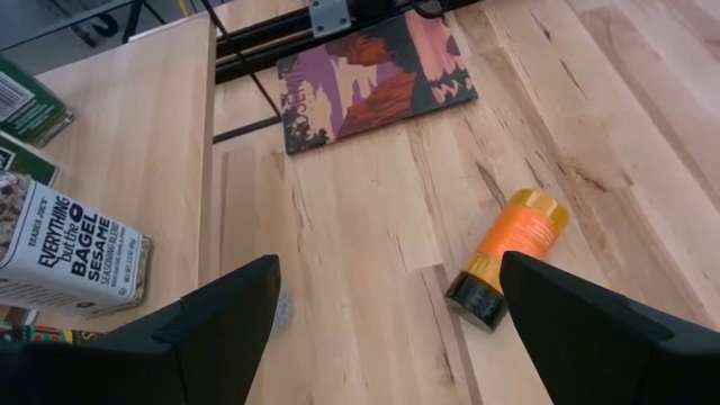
Operator: If the camera image were accidentally flipped horizontally twice, which side of the gripper would the orange bottle near (531, 223) be on, right or left?
Robot: right
Operator: Which gripper side, right or left, should face the orange bottle near (531, 223) for a sideways push, as the camera sees it?
Robot: right
